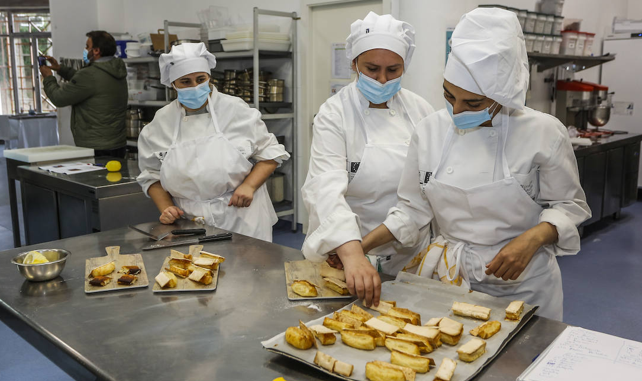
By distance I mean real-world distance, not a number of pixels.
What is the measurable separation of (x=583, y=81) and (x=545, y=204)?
5480 millimetres

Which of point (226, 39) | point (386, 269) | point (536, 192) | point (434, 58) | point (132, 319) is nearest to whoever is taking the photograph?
point (132, 319)

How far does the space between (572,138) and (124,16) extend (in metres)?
5.37

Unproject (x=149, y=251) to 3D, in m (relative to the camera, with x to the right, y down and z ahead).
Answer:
(-0.58, 0.21, 2.00)

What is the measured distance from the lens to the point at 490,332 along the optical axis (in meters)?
1.24

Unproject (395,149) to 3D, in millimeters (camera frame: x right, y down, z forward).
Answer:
(268, -149, 2116)

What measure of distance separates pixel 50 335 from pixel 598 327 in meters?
3.14

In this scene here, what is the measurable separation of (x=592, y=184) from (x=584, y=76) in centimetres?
240

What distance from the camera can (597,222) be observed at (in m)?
6.01

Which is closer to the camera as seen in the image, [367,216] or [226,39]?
[367,216]

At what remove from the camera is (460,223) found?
68.4 inches

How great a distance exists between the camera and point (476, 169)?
1.66 metres

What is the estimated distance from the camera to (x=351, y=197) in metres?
2.20

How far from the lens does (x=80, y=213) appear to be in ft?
11.8

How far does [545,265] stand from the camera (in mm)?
1737

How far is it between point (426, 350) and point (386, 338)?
0.09 meters

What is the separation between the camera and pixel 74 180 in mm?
3531

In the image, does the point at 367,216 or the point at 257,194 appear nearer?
the point at 367,216

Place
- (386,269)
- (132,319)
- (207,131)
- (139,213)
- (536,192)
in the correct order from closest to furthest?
1. (132,319)
2. (536,192)
3. (386,269)
4. (207,131)
5. (139,213)

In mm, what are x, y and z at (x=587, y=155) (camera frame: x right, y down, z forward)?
(2348, -307, 5180)

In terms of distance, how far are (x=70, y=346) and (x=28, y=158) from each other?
3240 millimetres

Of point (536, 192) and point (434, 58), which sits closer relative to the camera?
point (536, 192)

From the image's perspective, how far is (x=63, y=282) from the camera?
1.70 metres
